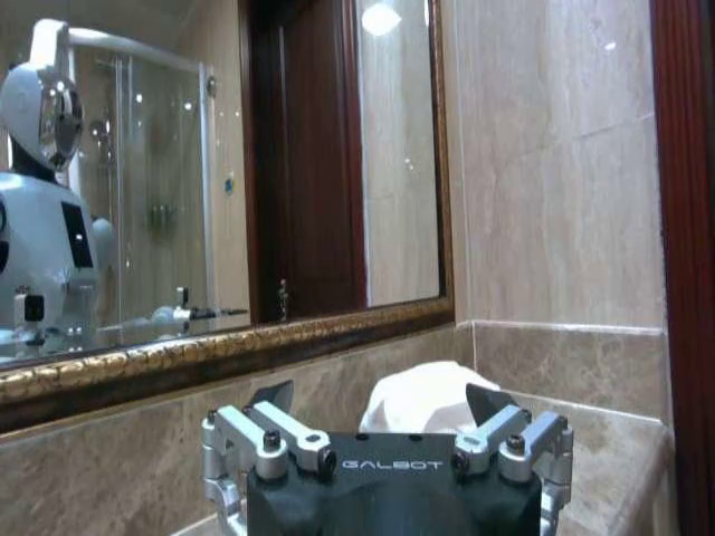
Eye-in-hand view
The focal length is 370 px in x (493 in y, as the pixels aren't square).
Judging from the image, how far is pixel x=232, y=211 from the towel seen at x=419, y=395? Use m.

1.55

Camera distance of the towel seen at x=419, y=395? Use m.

0.49

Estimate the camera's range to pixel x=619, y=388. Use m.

0.68

